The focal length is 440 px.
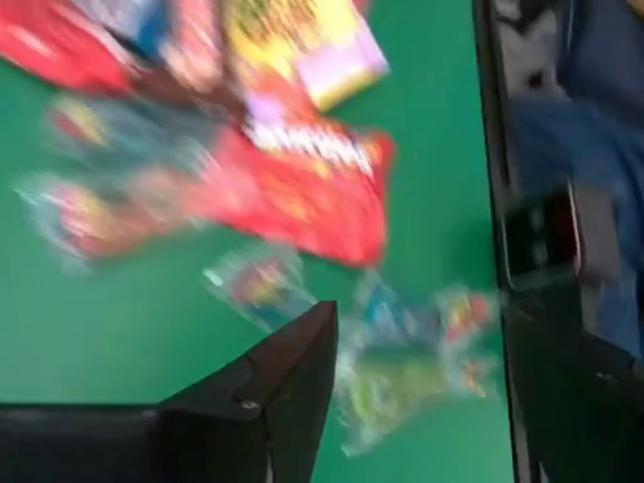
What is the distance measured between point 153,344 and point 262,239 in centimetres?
5.7

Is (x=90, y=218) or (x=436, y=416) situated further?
(x=436, y=416)

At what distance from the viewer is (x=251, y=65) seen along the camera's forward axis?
0.202 m

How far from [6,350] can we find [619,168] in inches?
18.39

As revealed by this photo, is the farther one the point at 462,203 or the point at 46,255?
the point at 462,203

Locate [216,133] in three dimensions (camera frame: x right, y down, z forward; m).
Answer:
(-0.044, -0.046, 0.189)

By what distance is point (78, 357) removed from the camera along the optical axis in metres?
0.159

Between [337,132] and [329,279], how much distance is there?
0.070 metres

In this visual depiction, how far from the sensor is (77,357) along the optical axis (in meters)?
0.159

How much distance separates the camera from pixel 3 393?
0.150 m

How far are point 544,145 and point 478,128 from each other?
0.143 metres

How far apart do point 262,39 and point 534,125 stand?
0.869 ft

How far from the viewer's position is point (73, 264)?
166 mm

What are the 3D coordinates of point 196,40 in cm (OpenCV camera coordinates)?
(-5.0, -8.1, 18.2)

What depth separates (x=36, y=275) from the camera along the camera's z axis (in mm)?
164

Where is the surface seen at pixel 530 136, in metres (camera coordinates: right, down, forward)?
(0.177, -0.089, 0.352)

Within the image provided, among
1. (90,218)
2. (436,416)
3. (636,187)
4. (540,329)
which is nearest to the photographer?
(540,329)

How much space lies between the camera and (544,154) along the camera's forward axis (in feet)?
1.140

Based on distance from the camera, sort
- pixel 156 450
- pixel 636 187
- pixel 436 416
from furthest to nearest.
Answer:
pixel 636 187 > pixel 436 416 > pixel 156 450

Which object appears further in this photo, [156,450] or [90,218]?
[90,218]

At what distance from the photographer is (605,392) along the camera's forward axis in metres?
0.059

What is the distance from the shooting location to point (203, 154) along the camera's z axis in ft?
0.609

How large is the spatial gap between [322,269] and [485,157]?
122 millimetres
